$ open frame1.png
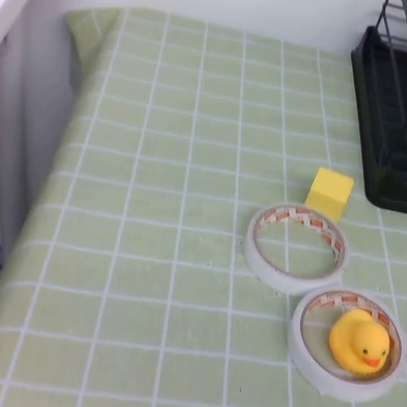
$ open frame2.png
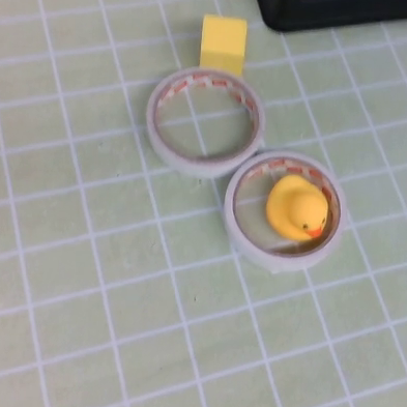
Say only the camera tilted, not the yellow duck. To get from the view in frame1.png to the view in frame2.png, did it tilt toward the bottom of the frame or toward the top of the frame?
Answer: Toward the bottom of the frame
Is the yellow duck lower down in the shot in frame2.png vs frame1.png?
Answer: No
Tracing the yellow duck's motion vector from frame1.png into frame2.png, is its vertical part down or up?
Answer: Up
